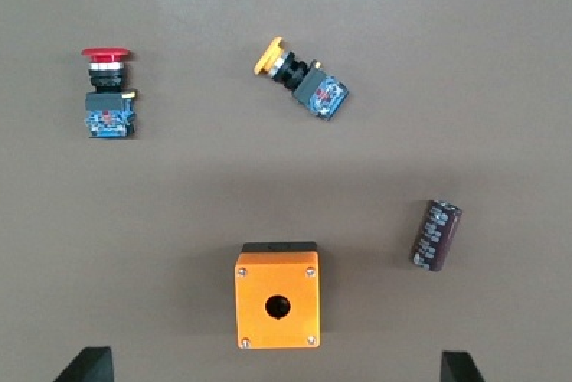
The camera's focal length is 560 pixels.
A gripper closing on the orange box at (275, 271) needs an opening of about 7 centimeters.
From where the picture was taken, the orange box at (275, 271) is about 48 centimeters away.
